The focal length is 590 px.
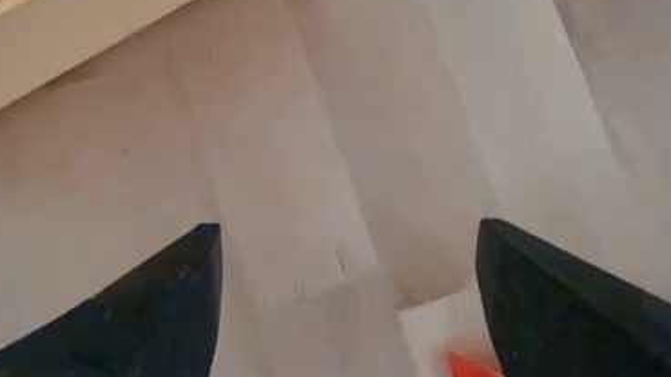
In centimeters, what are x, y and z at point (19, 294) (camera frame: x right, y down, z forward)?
(-11.1, 3.7, 20.1)

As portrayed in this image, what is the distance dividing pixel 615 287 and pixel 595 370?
0.036ft

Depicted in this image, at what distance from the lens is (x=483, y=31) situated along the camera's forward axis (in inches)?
8.58

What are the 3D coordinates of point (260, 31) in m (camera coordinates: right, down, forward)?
(-0.028, -0.057, 0.212)

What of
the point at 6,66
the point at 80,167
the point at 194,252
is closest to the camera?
the point at 194,252

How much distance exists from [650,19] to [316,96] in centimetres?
12.7

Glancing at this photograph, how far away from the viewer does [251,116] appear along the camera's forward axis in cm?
21.0

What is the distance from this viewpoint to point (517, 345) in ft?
0.310

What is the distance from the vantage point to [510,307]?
0.096 meters

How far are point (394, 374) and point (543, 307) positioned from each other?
0.432 ft

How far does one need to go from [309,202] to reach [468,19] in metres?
0.089

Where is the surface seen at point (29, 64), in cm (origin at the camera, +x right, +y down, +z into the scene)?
(-9.0, -3.7, 16.6)

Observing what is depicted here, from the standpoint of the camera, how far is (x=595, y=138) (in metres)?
0.218

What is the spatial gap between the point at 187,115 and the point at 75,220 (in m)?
0.054

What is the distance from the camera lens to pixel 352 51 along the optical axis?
21.4 centimetres

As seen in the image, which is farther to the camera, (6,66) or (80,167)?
(80,167)

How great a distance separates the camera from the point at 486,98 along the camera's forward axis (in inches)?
8.52

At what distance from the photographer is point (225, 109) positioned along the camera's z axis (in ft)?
0.687

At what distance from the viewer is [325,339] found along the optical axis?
0.680 ft

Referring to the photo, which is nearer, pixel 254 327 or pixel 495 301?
pixel 495 301

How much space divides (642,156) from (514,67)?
2.18 inches

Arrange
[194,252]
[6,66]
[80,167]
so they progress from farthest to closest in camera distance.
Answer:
[80,167], [6,66], [194,252]
